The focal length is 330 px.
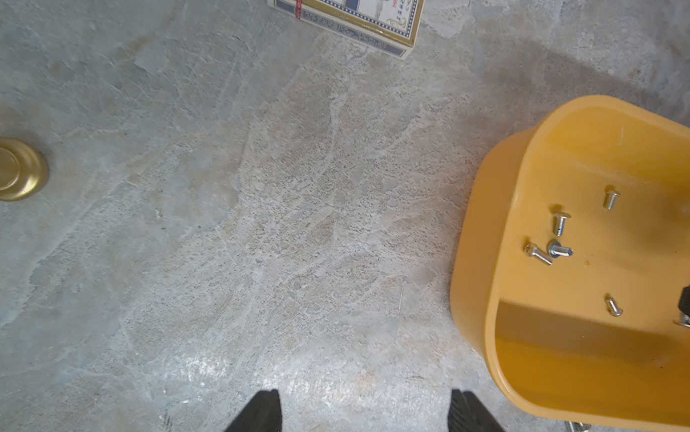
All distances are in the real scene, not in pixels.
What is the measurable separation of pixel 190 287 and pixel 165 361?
1.64 inches

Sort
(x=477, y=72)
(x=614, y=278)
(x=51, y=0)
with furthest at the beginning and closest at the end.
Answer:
1. (x=614, y=278)
2. (x=477, y=72)
3. (x=51, y=0)

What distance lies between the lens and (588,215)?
23.7 cm

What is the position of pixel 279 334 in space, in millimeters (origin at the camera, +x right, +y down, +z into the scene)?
(-39, 68, 209)

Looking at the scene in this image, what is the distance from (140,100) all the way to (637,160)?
1.035 feet

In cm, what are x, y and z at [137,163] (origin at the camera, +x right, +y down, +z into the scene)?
(-11.1, -2.7, 19.0)

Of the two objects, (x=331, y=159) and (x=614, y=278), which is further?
(x=614, y=278)

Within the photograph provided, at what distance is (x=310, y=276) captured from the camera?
0.210 metres

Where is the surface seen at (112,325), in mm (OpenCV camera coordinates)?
(-126, 56, 194)

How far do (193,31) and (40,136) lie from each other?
0.301 feet

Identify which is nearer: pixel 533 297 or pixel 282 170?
pixel 282 170

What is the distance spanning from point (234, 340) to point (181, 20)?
0.171 metres

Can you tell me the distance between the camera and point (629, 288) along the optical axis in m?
0.248

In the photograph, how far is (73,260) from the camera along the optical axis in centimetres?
18.9

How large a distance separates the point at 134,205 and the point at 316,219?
0.099 metres

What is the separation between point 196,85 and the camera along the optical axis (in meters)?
0.192

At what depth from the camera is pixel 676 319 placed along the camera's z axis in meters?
0.260

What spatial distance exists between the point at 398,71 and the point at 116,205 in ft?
0.583

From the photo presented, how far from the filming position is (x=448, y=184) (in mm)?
221

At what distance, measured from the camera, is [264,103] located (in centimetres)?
19.9

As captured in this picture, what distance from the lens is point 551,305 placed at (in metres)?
0.237

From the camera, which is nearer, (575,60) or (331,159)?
(331,159)

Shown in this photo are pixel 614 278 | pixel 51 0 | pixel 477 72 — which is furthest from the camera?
pixel 614 278
